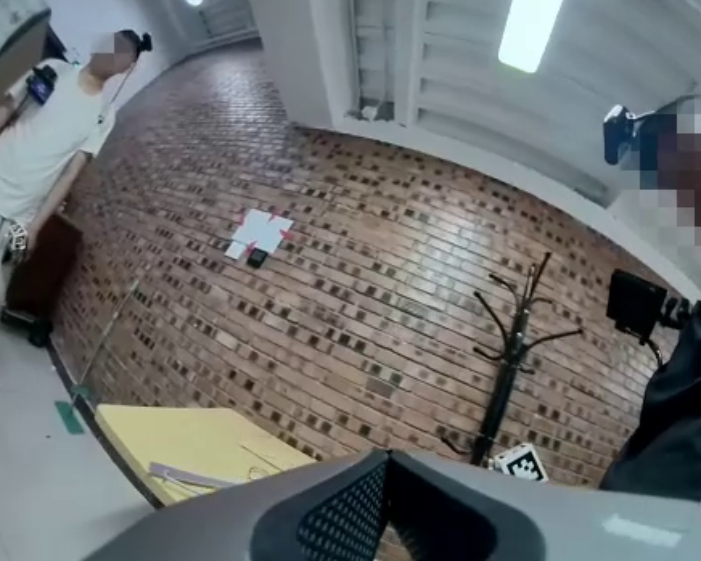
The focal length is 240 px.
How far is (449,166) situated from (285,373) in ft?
4.751

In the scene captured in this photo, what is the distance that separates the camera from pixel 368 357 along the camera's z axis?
95.1cm

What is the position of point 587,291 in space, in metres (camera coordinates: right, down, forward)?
(1.214, -0.004, 0.925)

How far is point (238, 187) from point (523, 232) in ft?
5.538

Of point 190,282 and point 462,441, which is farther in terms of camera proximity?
point 190,282

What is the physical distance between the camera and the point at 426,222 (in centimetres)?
120.3

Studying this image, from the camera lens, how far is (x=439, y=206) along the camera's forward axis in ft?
4.076

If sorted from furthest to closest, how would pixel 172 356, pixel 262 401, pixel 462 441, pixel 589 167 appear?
pixel 589 167, pixel 172 356, pixel 262 401, pixel 462 441

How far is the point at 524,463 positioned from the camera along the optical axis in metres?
0.237

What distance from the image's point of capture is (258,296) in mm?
1150

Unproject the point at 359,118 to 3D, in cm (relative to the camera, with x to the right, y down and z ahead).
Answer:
(3.7, -119.9, 169.8)

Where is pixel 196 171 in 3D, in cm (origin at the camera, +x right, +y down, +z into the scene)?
(-115.1, -85.2, 170.3)

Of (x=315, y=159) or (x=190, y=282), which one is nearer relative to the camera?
(x=190, y=282)

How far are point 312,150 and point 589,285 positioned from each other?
182.0 centimetres

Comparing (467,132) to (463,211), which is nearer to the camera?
(463,211)

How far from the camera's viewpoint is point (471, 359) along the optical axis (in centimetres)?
88.3

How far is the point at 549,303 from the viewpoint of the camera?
0.922 m

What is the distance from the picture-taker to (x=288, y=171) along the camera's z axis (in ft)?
4.945

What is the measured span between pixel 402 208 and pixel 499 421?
1.076 meters

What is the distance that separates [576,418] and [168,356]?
6.586 feet

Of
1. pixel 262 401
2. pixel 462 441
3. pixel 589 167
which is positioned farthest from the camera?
pixel 589 167

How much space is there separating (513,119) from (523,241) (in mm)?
939

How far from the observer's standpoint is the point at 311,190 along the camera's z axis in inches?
55.15
